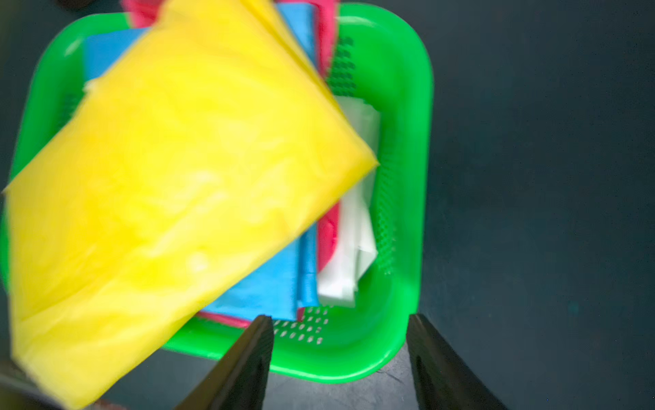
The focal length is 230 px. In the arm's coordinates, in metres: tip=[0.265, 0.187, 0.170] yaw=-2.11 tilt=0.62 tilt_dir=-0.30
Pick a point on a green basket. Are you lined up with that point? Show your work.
Green basket: at (344, 342)
Going straight down, the gripper lands at: (356, 285)
Error right in the picture ≈ -0.007 m
Error up in the picture ≈ -0.032 m
Picture right, in the arm's axes = (cos(yaw), sin(yaw)) = (cos(-2.11), sin(-2.11)) = (-0.513, -0.858)
Picture up, in the arm's axes = (-sin(yaw), cos(yaw)) = (0.858, -0.513)
Move = error right × picture right + error up × picture up = -0.007 × (-0.513, -0.858) + (-0.032) × (0.858, -0.513) = (-0.024, 0.022) m
Target = tip + move = (0.265, 0.187) + (-0.024, 0.022) = (0.241, 0.209) m
Length of the move = √((-0.024)² + 0.022²) = 0.033 m
Lined up (within 0.02 m)? 0.033 ≥ 0.02, so no
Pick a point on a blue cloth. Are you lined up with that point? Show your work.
Blue cloth: at (278, 289)
Going straight down, the gripper lands at: (356, 285)
Error right in the picture ≈ -0.052 m
Error up in the picture ≈ 0.003 m
Picture right, in the arm's axes = (cos(yaw), sin(yaw)) = (cos(-2.11), sin(-2.11)) = (-0.513, -0.858)
Picture up, in the arm's axes = (-sin(yaw), cos(yaw)) = (0.858, -0.513)
Move = error right × picture right + error up × picture up = -0.052 × (-0.513, -0.858) + 0.003 × (0.858, -0.513) = (0.029, 0.043) m
Target = tip + move = (0.265, 0.187) + (0.029, 0.043) = (0.294, 0.230) m
Length of the move = √(0.029² + 0.043²) = 0.052 m
Lined up (within 0.02 m)? 0.052 ≥ 0.02, so no
